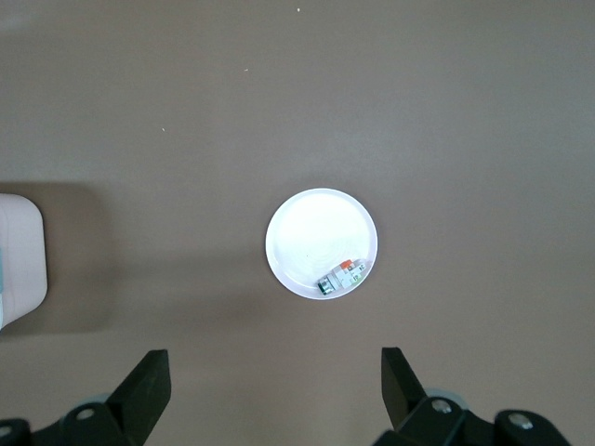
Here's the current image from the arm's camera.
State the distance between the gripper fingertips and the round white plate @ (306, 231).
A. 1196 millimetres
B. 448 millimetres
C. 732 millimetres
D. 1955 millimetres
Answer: B.
